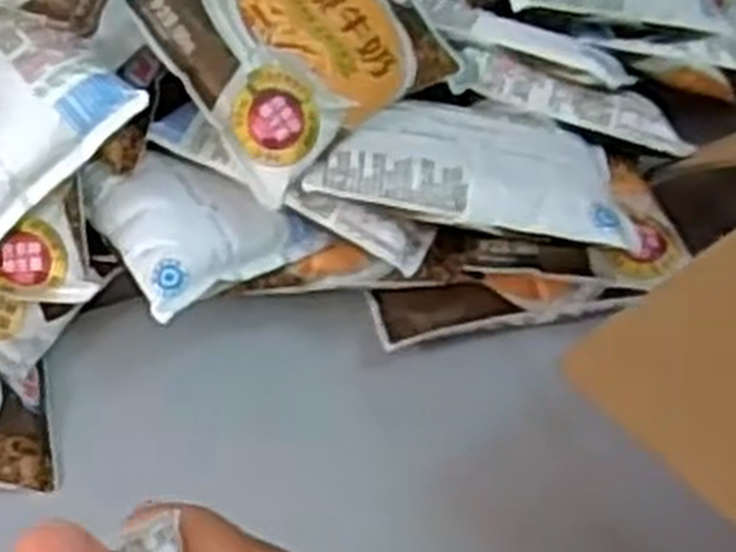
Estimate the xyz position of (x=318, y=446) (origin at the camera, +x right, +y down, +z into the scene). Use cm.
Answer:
(-2.1, 6.9, 48.7)

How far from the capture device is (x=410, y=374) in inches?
19.84

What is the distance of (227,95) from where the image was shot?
45.9 centimetres

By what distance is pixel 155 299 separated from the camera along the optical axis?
18.06 inches

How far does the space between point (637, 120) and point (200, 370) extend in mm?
223

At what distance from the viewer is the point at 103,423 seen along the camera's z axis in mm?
486

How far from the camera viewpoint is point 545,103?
0.541 m

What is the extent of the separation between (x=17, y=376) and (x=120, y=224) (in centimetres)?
7.7

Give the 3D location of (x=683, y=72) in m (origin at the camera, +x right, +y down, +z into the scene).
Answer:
(0.149, -0.098, 0.598)

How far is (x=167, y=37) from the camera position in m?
0.455

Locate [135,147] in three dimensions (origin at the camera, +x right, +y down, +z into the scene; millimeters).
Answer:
(-95, -53, 483)

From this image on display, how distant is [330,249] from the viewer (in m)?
0.497

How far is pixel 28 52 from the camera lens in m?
0.441

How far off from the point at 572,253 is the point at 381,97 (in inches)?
3.90

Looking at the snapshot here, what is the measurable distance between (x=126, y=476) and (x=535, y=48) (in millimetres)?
258

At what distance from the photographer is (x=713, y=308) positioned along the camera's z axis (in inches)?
16.03
